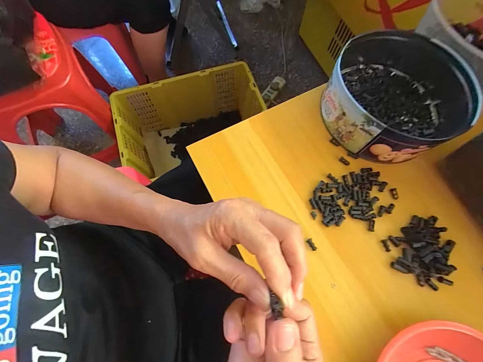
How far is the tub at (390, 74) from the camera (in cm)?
34.3
